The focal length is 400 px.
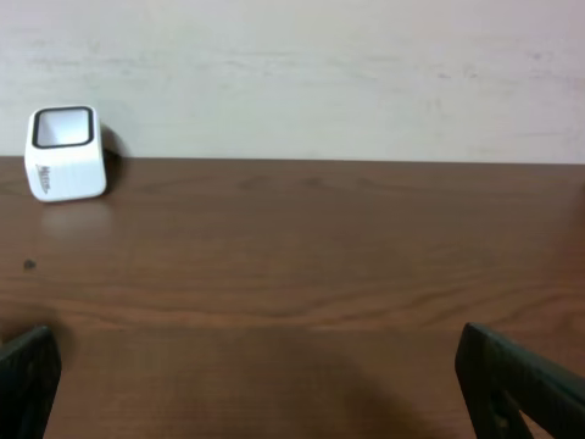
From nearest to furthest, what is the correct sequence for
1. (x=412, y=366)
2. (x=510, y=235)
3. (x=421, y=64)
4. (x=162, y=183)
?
(x=412, y=366) < (x=510, y=235) < (x=162, y=183) < (x=421, y=64)

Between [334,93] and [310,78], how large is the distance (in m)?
0.041

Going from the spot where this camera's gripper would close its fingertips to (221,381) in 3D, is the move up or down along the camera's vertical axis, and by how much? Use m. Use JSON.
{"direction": "down", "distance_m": 0.078}

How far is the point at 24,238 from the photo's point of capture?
1.287ft

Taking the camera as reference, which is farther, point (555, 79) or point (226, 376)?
point (555, 79)

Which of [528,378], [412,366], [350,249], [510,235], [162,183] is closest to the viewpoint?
[528,378]

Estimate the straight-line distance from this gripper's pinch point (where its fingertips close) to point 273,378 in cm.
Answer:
19.9

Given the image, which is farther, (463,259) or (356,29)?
(356,29)

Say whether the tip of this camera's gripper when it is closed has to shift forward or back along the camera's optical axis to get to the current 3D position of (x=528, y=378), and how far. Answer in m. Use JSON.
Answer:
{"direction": "back", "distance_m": 0.018}

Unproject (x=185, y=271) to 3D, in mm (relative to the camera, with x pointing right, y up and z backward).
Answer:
(-102, -49, -369)

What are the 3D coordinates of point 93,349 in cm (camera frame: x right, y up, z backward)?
(-14.9, -9.7, -28.2)

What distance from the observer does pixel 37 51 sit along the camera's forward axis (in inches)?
19.74

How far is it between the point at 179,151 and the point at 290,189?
194 mm

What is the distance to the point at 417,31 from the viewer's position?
1.777ft

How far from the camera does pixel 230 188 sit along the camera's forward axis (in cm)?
52.0

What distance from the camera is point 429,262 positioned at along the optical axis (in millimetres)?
411

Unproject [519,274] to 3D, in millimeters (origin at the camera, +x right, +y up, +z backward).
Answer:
(219, -54, -405)

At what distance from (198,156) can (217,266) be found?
10.82 inches

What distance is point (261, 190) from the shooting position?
0.522m

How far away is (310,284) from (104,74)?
1.359ft

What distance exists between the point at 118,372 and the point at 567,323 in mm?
361

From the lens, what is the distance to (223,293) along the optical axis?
347mm

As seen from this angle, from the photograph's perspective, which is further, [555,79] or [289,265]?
[555,79]

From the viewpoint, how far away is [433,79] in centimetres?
57.6

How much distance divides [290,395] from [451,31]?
0.508 meters

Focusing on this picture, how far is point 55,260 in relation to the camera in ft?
1.199

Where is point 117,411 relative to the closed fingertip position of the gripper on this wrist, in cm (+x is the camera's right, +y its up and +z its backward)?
(-10.3, -8.9, -14.9)
